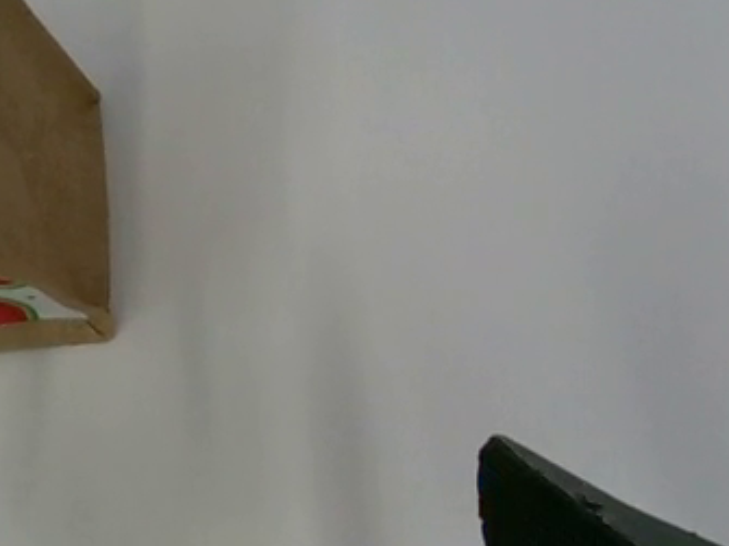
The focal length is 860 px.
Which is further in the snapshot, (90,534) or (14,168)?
(90,534)

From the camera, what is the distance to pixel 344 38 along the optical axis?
0.449m

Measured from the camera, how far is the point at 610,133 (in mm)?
424

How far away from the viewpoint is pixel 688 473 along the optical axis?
0.370 m

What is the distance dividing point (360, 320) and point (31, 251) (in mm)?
151

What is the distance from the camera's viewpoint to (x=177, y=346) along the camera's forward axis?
39.7 cm

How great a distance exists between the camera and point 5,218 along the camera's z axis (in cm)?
31.7

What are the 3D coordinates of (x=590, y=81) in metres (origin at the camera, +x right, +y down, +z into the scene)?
(0.106, -0.091, 0.434)

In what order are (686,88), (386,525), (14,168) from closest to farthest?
(14,168), (386,525), (686,88)

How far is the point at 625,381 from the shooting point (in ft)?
1.258

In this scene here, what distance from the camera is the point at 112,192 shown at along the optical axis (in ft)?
1.399

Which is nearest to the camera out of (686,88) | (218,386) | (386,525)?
(386,525)

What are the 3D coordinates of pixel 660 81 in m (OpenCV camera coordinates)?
(0.137, -0.089, 0.432)

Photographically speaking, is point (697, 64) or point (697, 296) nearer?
point (697, 296)

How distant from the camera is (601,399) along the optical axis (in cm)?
38.1

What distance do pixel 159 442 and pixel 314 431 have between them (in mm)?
72

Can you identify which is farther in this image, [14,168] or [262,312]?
[262,312]

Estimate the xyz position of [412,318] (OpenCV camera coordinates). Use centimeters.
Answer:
(2.1, 2.1, 39.7)

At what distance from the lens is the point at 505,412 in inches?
15.00

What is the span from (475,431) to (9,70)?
25.2 cm

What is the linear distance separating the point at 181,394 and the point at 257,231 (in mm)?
87

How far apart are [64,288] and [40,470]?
0.093 meters

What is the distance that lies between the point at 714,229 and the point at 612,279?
5.0cm
